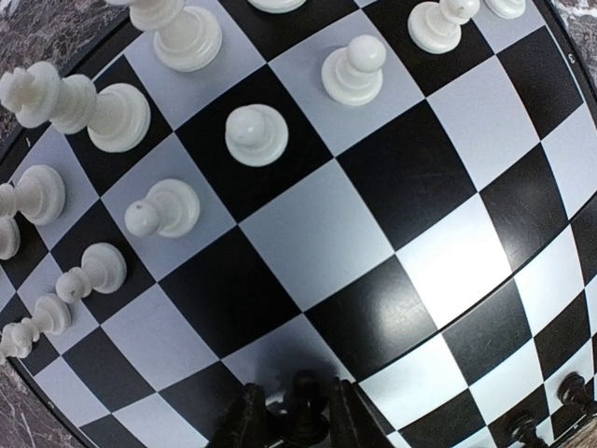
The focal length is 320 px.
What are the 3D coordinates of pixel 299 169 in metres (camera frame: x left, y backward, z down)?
(-0.002, -0.084, -0.015)

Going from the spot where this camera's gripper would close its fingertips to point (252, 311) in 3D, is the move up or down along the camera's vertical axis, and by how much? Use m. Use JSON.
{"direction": "up", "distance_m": 0.029}

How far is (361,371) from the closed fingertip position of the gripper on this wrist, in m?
0.022

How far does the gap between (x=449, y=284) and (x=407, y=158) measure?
1.59 inches

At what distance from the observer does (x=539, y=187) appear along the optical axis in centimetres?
8.3

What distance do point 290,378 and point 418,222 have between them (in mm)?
62

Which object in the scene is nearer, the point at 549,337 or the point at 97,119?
the point at 97,119

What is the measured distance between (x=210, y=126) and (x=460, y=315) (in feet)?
0.311

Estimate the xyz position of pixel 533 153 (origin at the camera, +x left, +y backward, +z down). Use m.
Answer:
(-0.078, -0.081, -0.023)

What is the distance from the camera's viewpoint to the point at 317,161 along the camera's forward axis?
83 mm

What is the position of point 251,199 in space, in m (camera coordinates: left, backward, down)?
(0.010, -0.085, -0.007)

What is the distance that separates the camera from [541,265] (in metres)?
0.088

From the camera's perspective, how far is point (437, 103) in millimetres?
79

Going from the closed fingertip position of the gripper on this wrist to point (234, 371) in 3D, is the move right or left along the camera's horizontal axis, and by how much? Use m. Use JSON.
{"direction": "left", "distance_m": 0.021}

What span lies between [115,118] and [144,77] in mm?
18

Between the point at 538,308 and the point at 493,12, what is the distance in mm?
104

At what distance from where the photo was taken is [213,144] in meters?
0.083

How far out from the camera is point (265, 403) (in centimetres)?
9.4

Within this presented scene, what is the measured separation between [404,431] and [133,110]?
5.56 inches

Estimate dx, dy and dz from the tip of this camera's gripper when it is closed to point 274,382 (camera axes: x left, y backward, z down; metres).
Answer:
(0.008, -0.004, -0.003)

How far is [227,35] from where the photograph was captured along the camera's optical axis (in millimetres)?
77

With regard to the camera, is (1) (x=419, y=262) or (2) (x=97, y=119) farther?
(1) (x=419, y=262)

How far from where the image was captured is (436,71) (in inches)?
3.05

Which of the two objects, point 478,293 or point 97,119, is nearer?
point 97,119

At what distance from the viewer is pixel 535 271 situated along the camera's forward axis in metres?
0.088
